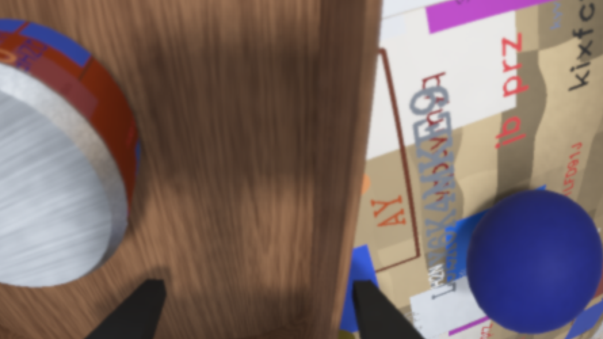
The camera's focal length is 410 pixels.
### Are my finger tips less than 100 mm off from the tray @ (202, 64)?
yes

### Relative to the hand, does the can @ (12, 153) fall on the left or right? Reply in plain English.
To reach the can @ (12, 153), the hand has to go left.

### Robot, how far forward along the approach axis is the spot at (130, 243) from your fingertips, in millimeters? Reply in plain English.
The fingertips would draw even with the spot at (130, 243) after a forward move of 13 mm.

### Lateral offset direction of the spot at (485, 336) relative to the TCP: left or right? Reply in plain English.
To bring the tool in line with the spot at (485, 336), nudge it right.

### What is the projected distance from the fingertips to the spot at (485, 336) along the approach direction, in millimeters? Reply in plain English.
The forward distance from the fingertips along the gripper's pointing direction to the spot at (485, 336) is 86 mm.

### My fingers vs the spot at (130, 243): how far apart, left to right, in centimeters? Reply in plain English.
Taken left-right from the claw, the spot at (130, 243) is located 5.3 cm to the left.

